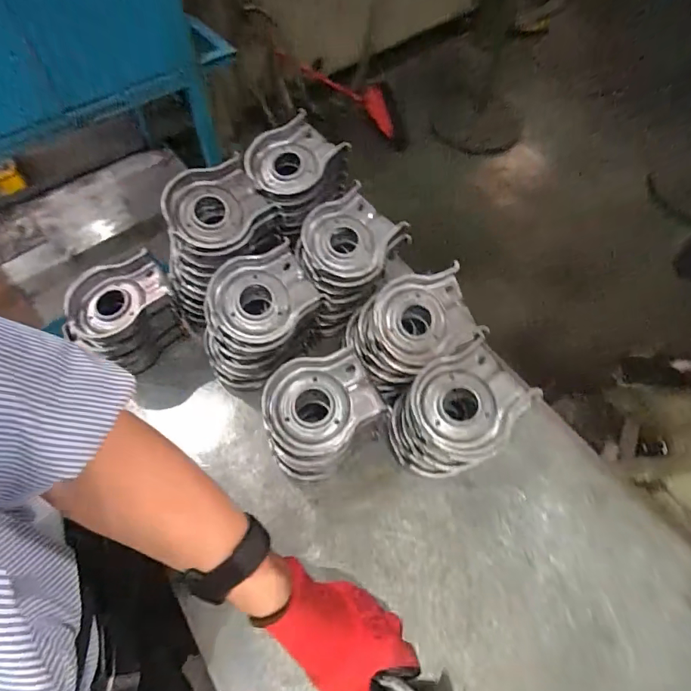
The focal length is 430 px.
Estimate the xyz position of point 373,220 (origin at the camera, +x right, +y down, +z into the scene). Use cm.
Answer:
(3.5, -16.7, 58.0)

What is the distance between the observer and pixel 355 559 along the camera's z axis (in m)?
0.477

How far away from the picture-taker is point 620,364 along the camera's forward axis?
62.44 inches

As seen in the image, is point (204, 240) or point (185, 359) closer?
point (204, 240)

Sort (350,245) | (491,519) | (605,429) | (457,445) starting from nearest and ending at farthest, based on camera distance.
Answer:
(457,445), (491,519), (350,245), (605,429)

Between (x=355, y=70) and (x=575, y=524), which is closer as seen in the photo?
(x=575, y=524)

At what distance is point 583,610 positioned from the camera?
1.542 feet

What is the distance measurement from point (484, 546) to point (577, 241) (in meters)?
1.660

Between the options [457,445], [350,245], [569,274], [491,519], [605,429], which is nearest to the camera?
[457,445]

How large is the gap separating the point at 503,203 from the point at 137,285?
1736mm

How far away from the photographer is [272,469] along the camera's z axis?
52.0cm

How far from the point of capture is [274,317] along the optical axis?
49.9cm

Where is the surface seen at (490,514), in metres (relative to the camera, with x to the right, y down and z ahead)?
(0.167, 0.198, 0.509)

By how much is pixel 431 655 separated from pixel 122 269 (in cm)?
56.6

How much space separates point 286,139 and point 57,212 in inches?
55.30

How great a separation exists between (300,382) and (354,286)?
5.72 inches

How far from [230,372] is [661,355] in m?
1.515

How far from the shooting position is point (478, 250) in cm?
208.5

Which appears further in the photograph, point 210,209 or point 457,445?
point 210,209

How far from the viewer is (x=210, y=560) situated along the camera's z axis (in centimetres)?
29.9

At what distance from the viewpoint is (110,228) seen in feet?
5.022

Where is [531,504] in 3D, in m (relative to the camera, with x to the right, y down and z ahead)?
(0.218, 0.188, 0.517)

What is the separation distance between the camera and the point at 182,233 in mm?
503
